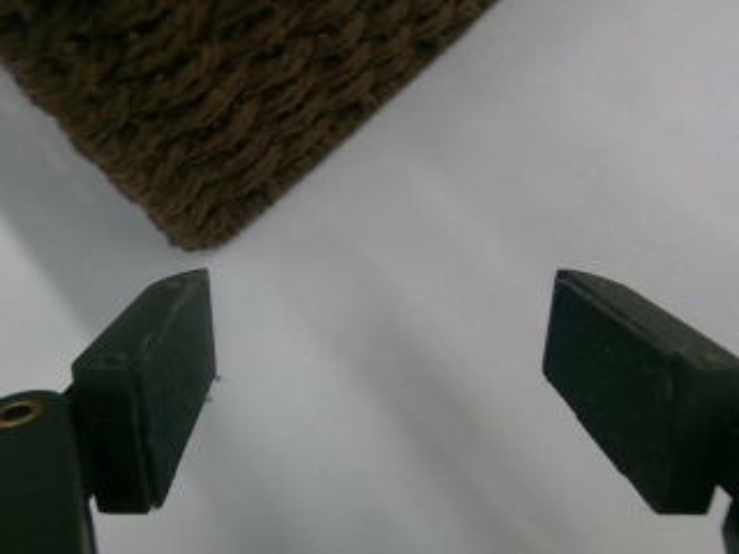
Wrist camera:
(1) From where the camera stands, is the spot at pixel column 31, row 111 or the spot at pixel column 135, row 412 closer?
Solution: the spot at pixel column 135, row 412
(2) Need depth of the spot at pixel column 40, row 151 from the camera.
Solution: 6.9in
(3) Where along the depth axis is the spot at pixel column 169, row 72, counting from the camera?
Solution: 3.9in
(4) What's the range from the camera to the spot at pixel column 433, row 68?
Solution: 7.3in
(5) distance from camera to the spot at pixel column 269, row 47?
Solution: 4.6in
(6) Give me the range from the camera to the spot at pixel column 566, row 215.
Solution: 6.6in
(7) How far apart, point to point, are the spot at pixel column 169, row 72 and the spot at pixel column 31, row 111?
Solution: 4.8in
